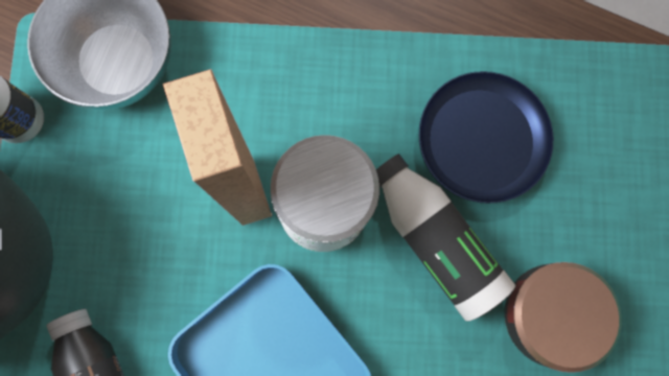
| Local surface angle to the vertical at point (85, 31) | 52° |
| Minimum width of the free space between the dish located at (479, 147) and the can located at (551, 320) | 5.9 centimeters |
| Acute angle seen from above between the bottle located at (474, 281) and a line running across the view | 54° |
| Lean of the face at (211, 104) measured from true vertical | 90° |
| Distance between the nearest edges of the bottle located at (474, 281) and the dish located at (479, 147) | 0.7 centimeters |
